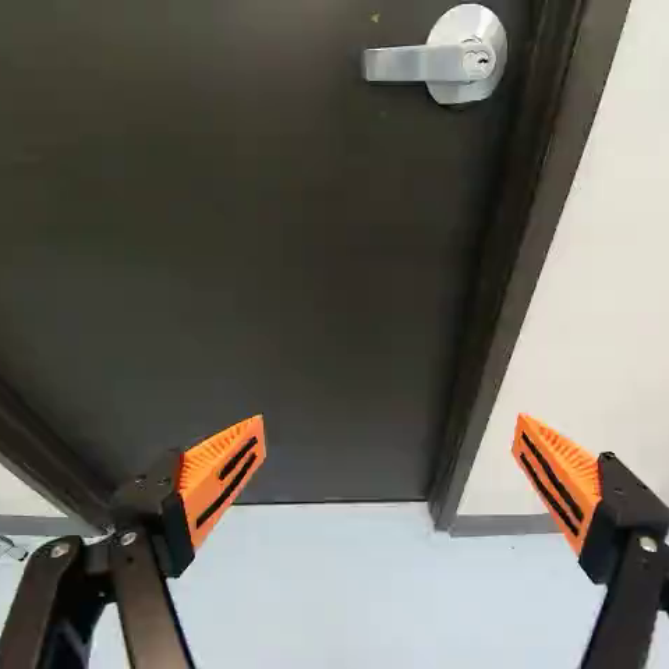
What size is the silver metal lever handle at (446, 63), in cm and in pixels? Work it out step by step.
Actual size: about 11.8 cm
Opposite edges: (365, 70), (495, 59)
Apparent size = sqrt((495 - 365)^2 + (70 - 59)^2) = 130 px
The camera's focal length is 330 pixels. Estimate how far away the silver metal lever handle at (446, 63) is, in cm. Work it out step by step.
Distance from the camera = focal length * actual size / apparent size = 330 * 11.8 / 130 = 30.0 cm
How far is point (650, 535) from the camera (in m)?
0.109
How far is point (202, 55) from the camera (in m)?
0.340
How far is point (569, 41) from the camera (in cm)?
27.8
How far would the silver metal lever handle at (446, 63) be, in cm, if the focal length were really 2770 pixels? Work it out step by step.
Distance from the camera = focal length * actual size / apparent size = 2770 * 11.8 / 130 = 251.4 cm
